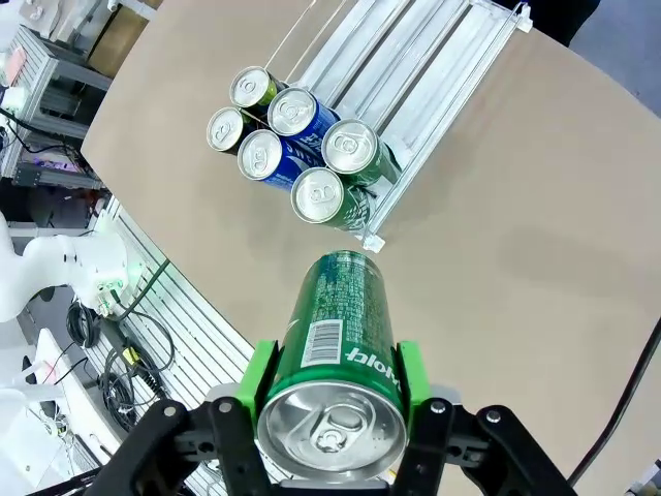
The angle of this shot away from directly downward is 21 degrees.
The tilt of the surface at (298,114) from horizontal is 3 degrees.
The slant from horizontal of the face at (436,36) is 2 degrees.
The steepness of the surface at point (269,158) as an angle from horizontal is 3 degrees.
